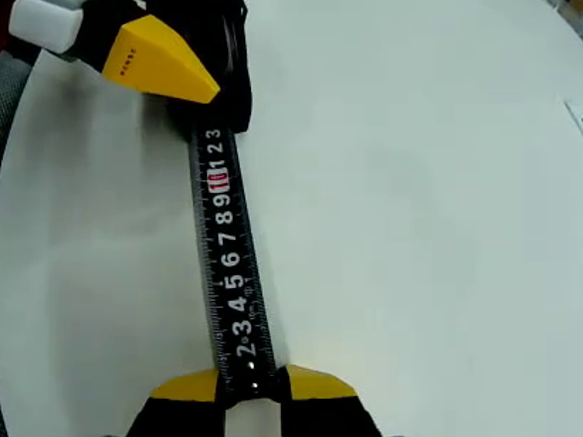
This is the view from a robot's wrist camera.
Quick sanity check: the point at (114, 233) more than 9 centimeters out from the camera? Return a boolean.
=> true
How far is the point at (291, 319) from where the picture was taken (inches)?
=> 5.2 inches
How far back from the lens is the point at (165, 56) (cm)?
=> 9.5 centimeters
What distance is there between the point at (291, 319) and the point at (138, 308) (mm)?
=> 74 millimeters
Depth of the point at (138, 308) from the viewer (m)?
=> 0.127 meters
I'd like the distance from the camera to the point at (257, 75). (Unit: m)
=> 0.183 meters
